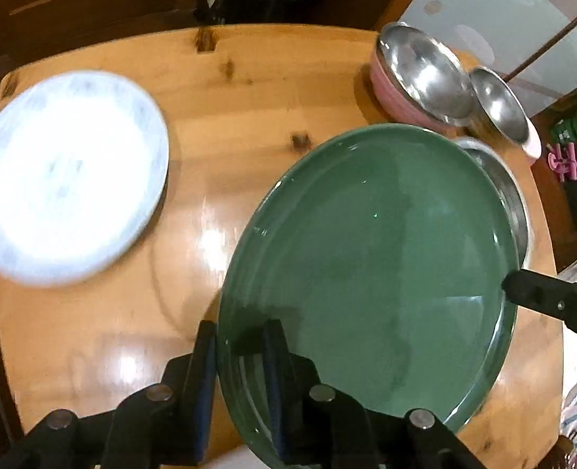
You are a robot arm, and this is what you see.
Q1. From this vantage point, how far off is the surface at (459, 450)? Answer in meters. No need to be exact.
A1. Approximately 0.06 m.

Q2. What is the distance between the camera and the surface at (48, 304)? Answer in meters. No need to be exact.
A2. Roughly 0.20 m from the viewpoint.

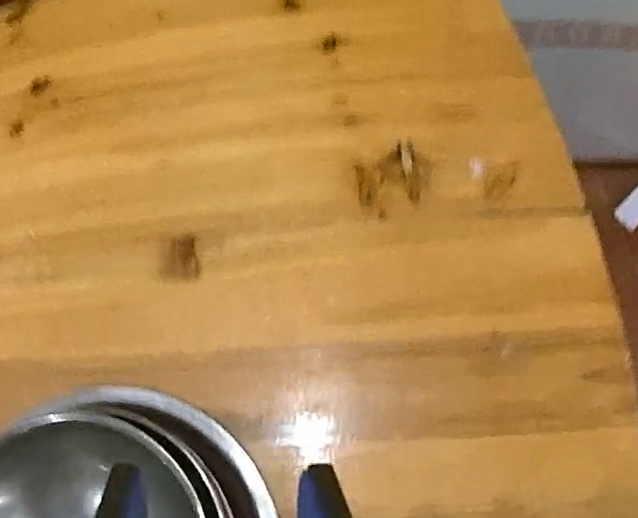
Q3. From this vantage point, how far off is the surface at (444, 485)? Answer in meters. No need to be exact.
A3. Approximately 0.26 m.

Q4. What is the distance between the camera and the surface at (25, 459)? Answer in meters. No need to be exact.
A4. Roughly 0.20 m from the viewpoint.

